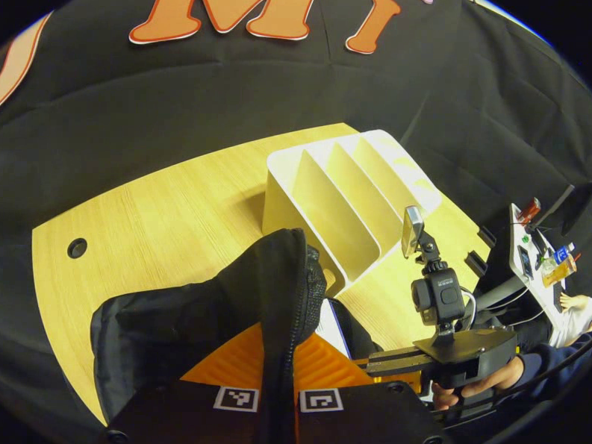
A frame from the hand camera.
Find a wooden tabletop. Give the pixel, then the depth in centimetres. [157, 227], 42.0 cm
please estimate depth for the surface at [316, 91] 60.9 cm
